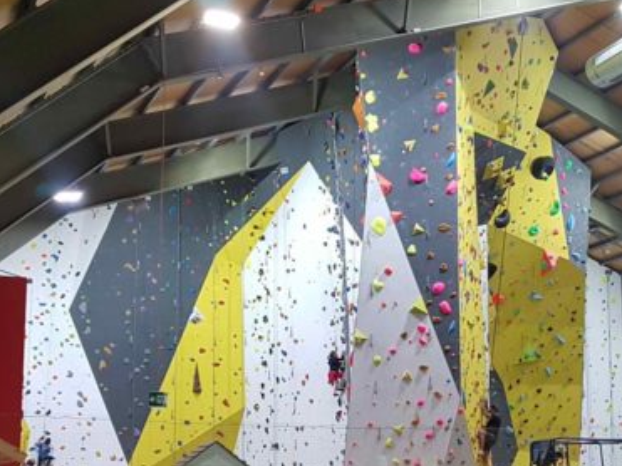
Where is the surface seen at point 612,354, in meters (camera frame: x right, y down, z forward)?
(8.63, 3.47, 29.70)

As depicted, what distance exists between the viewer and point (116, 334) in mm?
21497

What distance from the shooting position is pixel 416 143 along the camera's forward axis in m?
16.8

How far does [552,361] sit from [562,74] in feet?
19.3

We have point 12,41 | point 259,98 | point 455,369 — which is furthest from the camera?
point 259,98

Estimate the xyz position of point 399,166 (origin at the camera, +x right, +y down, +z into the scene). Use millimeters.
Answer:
(1409, -1046, 16832)

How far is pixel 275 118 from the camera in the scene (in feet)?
64.5

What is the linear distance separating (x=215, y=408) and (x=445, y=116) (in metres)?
8.23

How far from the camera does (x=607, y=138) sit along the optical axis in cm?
2404

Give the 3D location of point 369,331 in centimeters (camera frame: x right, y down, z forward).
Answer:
(92, 154, 1662)

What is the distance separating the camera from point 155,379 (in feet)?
70.5

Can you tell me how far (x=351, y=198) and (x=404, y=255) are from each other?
2.96 m

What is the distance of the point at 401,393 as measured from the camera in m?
16.1

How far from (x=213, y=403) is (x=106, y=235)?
399 cm

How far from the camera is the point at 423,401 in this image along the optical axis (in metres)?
16.0

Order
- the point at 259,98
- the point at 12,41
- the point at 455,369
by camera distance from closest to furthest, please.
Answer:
the point at 12,41
the point at 455,369
the point at 259,98

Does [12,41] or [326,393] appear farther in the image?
[326,393]

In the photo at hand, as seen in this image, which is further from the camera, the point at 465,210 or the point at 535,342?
the point at 535,342

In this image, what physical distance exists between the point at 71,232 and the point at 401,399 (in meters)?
8.56

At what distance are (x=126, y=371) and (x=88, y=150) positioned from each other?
566 centimetres

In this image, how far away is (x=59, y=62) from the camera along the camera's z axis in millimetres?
9841

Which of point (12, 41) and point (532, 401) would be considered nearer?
point (12, 41)

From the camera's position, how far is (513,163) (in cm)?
1897
